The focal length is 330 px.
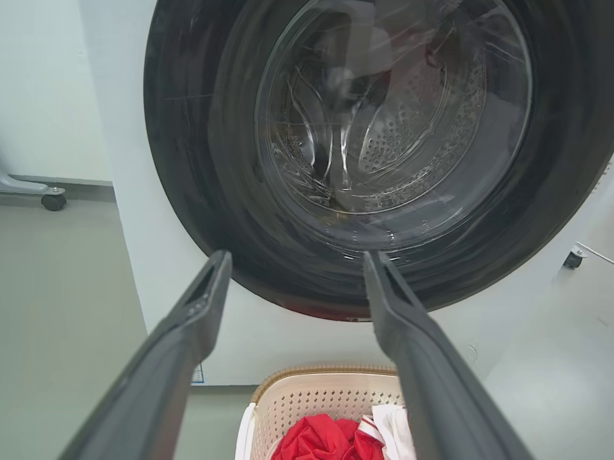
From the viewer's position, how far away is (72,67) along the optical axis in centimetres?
90.8

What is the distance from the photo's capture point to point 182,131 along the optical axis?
318mm

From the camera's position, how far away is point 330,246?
41.0 centimetres

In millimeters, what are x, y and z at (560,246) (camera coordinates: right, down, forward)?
(346, 23, 449)

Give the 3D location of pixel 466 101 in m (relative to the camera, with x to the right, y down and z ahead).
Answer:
(0.182, -0.147, 0.385)

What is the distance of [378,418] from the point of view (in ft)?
1.528

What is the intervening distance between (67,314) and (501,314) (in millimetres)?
866

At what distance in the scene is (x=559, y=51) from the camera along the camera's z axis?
0.320 metres

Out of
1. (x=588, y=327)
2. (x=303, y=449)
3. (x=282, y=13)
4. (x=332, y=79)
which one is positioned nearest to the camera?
(x=282, y=13)

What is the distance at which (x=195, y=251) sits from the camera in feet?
1.349

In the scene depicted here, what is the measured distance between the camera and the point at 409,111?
39.7cm

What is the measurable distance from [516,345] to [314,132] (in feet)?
2.472

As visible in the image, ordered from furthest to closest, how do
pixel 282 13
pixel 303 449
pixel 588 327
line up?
pixel 588 327, pixel 303 449, pixel 282 13

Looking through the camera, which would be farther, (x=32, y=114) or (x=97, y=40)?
(x=32, y=114)

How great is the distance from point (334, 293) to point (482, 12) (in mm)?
329

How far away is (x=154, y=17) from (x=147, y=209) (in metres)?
0.197

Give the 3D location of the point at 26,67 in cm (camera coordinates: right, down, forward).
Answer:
(-79.2, -46.4, 89.4)

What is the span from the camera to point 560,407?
0.655 meters

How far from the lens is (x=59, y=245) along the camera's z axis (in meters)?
0.907

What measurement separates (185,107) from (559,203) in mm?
431

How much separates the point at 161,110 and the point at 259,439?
1.382ft

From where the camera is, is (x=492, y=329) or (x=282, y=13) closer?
(x=282, y=13)

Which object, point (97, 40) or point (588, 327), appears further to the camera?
point (588, 327)
